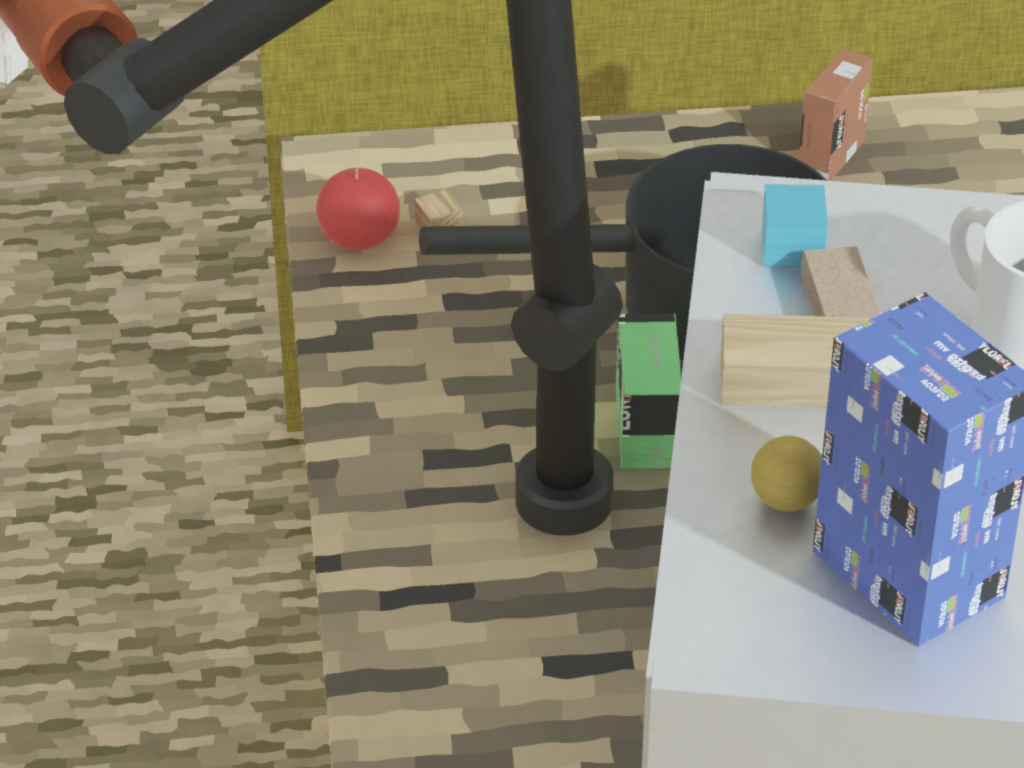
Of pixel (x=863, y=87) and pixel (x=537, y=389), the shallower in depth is pixel (x=537, y=389).
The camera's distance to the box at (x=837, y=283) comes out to 1.75 m.
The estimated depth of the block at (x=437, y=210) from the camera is 2.35 m.
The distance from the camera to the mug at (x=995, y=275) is 1.67 m.
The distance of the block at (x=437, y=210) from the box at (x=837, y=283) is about 0.66 m.
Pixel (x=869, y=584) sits 1.57 m from the camera.
